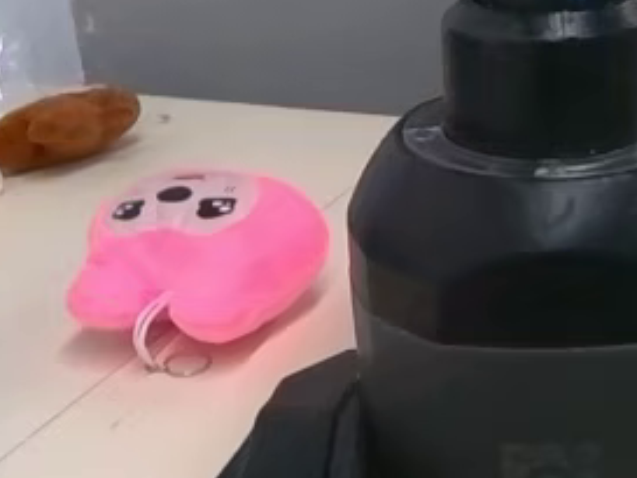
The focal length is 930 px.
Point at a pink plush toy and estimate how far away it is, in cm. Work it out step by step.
Pixel: (204, 248)
Edge pixels: (71, 287), (325, 227)
Span in pixels = √((325 - 71)² + (287 - 227)²) = 261 px
Physical span ≈ 9.7 cm
Depth = focal length × physical span / span in pixels = 930 × 9.7 / 261 = 34.6 cm
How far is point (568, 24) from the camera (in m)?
0.070
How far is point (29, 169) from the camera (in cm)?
56.3
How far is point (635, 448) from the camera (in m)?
0.072
